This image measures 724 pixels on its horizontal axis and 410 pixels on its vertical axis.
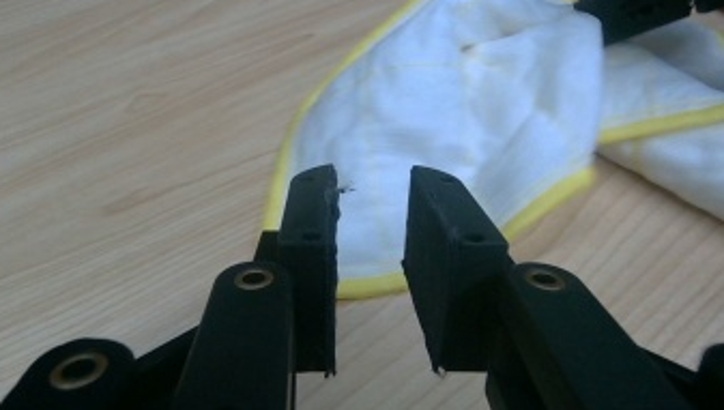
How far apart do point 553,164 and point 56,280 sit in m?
0.20

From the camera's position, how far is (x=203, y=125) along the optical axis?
0.726 feet

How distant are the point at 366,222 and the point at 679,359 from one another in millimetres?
117

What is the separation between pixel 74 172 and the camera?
199 mm

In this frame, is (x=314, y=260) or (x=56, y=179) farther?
(x=56, y=179)

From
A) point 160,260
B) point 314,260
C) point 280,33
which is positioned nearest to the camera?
point 314,260

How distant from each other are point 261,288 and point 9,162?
19.9 cm

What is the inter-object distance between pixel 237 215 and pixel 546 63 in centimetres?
14.5

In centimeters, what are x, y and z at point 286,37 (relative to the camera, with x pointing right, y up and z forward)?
(-4.4, 9.8, 26.7)

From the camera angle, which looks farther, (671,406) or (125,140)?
(125,140)

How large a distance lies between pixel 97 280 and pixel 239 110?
103mm

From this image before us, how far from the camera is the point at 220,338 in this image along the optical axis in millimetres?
60

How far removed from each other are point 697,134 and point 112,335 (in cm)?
23.9

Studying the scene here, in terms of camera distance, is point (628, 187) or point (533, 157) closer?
point (533, 157)

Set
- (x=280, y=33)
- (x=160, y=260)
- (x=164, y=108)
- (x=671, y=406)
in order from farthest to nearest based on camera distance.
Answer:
(x=280, y=33), (x=164, y=108), (x=160, y=260), (x=671, y=406)

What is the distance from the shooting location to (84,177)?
0.20m

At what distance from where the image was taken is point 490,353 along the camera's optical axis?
8.0 centimetres

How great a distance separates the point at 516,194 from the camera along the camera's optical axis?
0.19 m

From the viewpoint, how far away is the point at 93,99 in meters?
0.23

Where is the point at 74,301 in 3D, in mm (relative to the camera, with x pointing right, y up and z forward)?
(-106, -36, 164)

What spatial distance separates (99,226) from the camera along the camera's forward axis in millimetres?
184

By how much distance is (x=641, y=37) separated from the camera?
243 mm

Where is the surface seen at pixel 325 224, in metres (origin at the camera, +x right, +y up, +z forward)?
(-0.007, -0.003, 0.083)
